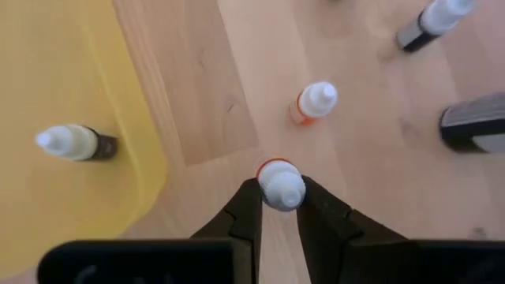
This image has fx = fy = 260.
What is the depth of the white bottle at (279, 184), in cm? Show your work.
Real size ≈ 1.4 cm
Edges: (263, 190), (302, 177)
Size in pixels = √((302 - 263)² + (190 - 177)²) = 41 px
Distance = focal length · real size / size in pixels = 260 · 1.4 / 41 = 8.9 cm
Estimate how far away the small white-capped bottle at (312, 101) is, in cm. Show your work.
Real size ≈ 1.7 cm
Edges: (302, 91), (325, 115)
Size in pixels = √((325 - 302)² + (115 - 91)²) = 33 px
Distance = focal length · real size / size in pixels = 260 · 1.7 / 33 = 13.4 cm
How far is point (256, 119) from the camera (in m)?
0.163
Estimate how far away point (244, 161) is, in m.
0.160
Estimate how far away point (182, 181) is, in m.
0.157
